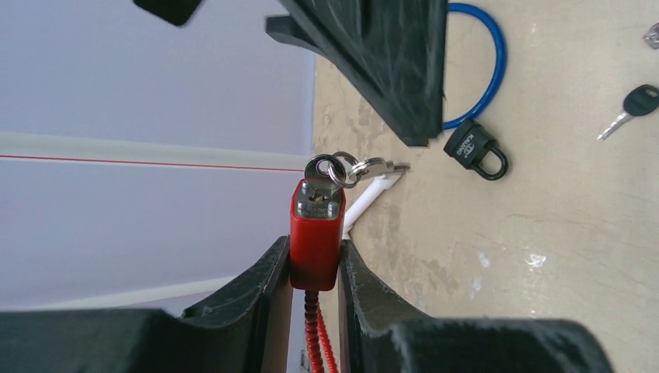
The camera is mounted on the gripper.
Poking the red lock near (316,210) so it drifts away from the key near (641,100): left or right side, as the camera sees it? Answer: Right.
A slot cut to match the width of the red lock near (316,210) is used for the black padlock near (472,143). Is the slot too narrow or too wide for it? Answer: Too narrow.
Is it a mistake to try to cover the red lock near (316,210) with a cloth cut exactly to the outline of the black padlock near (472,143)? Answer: No.
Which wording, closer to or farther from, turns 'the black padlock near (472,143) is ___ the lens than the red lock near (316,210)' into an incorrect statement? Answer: Closer to.
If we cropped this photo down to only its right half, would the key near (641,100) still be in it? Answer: Yes.
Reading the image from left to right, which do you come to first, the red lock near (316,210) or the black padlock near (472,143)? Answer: The red lock.
